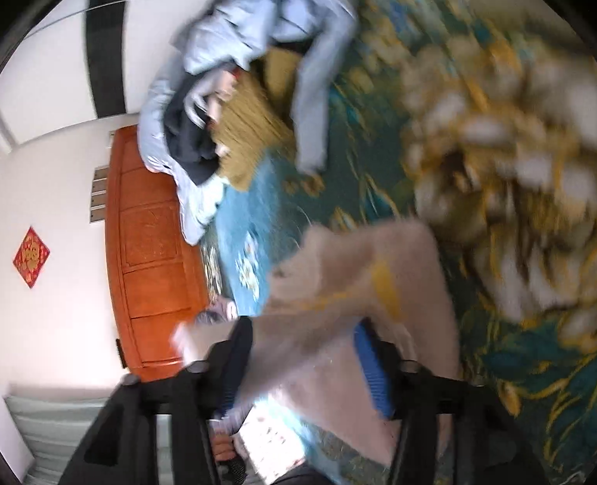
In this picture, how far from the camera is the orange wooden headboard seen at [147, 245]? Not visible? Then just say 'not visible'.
113.6 cm from the camera.
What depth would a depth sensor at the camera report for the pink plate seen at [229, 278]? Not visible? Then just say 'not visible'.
not visible
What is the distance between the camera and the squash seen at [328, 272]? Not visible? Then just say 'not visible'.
not visible
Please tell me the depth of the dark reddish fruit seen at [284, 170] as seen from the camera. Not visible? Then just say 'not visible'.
not visible
